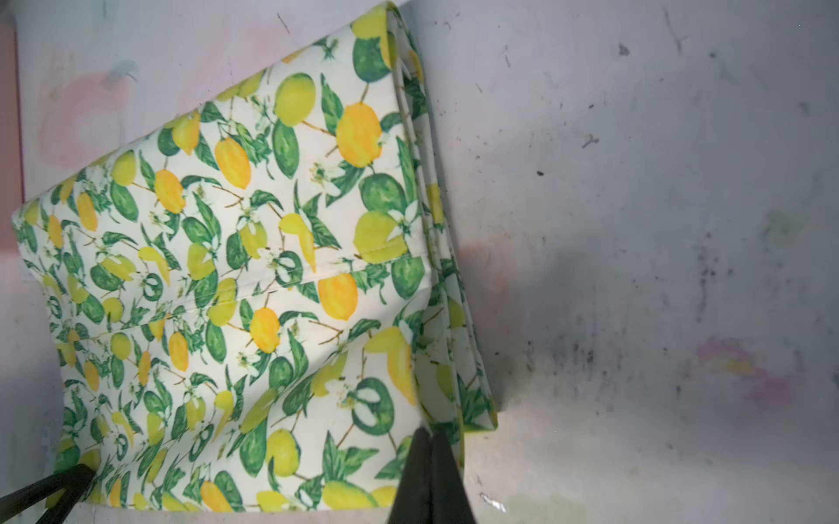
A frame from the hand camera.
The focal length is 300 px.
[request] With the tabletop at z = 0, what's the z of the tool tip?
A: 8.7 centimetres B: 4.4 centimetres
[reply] B
